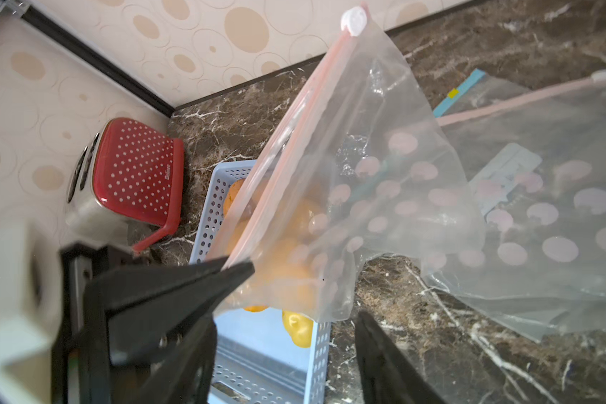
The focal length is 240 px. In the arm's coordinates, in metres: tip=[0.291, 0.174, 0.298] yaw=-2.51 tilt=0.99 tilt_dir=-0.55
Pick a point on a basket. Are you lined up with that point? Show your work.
Basket: at (268, 372)
Going straight down, the gripper lands at: (395, 312)
Gap right in the picture ~ -0.200 m
Gap up in the picture ~ -0.083 m
Picture right, in the arm's axes = (cos(yaw), sin(yaw)) = (cos(-2.51), sin(-2.51)) = (-0.807, -0.590)
Picture up, in the arm's axes = (-sin(yaw), cos(yaw)) = (0.590, -0.807)
Move = gap right * picture right + gap up * picture up = -0.200 * (-0.807, -0.590) + (-0.083) * (0.590, -0.807) = (0.112, 0.185) m
Target = tip + move = (0.291, 0.174) + (0.112, 0.185) = (0.403, 0.359) m
Distance to move = sqrt(0.112**2 + 0.185**2) = 0.216 m
Lined up (within 0.02 m)? 0.216 >= 0.02, so no
